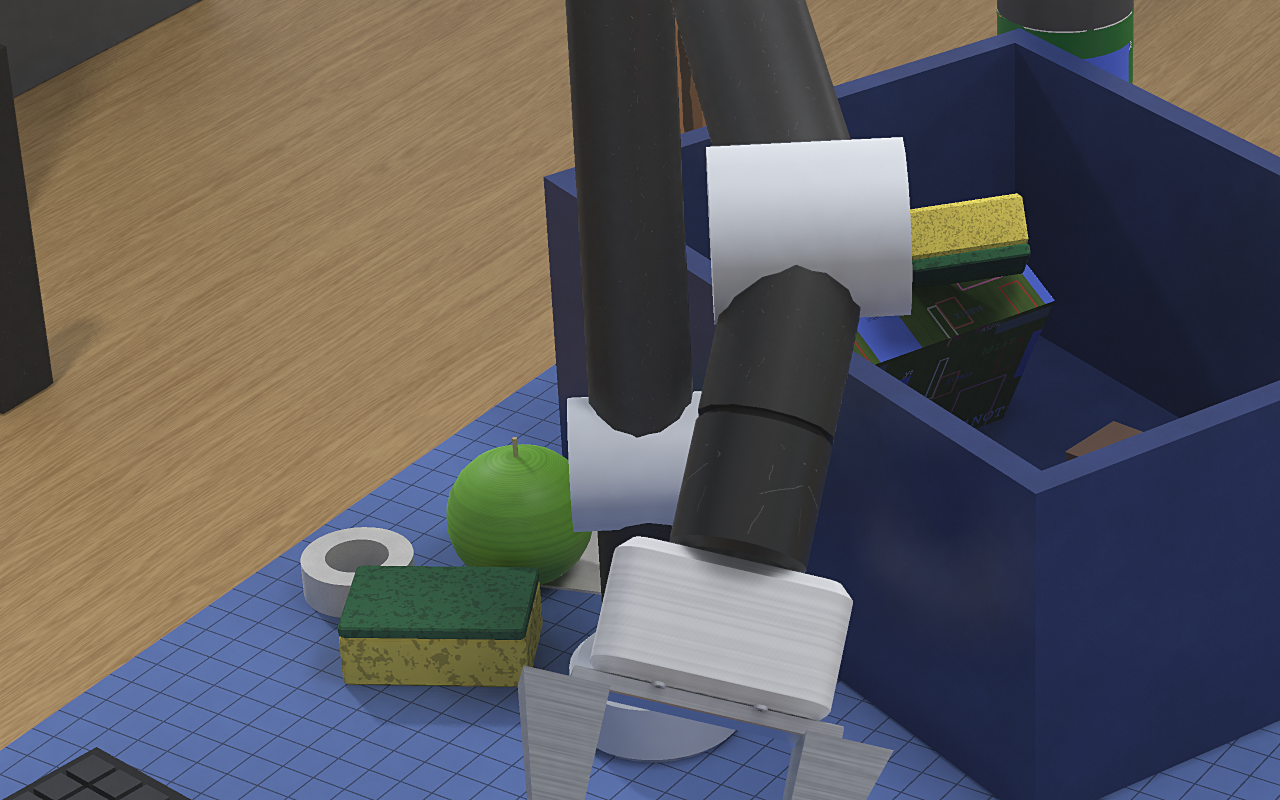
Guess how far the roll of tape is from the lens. 1.88 m.
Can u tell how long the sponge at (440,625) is 0.10 m.
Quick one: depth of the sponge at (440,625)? 1.78 m.
